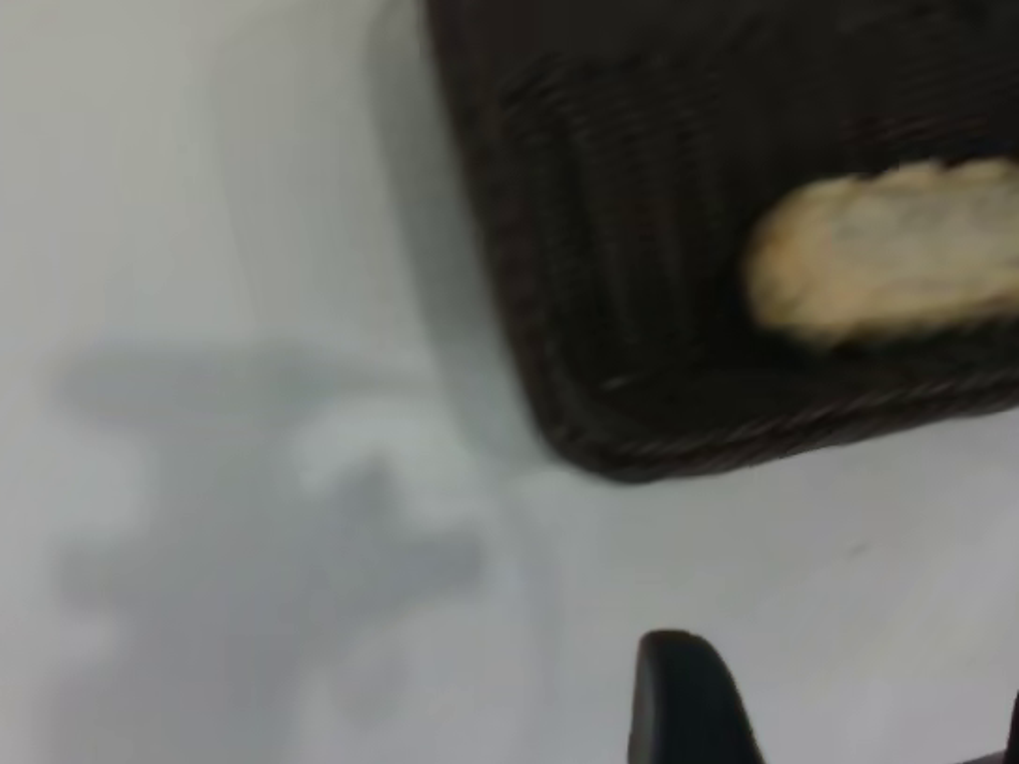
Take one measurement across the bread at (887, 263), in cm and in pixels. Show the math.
Actual size ≈ 5.8 cm
Edges: (874, 178), (899, 335)
Size in the image = √((899 - 874)² + (335 - 178)²) = 159 px
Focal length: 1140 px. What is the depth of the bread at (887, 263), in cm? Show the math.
Depth = focal length × actual size / size in the image = 1140 × 5.8 / 159 = 41.6 cm
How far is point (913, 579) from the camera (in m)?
0.49
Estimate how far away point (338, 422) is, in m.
0.46
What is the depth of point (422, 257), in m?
0.46
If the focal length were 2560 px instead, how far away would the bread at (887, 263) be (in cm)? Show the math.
Depth = focal length × actual size / size in the image = 2560 × 5.8 / 159 = 93.4 cm
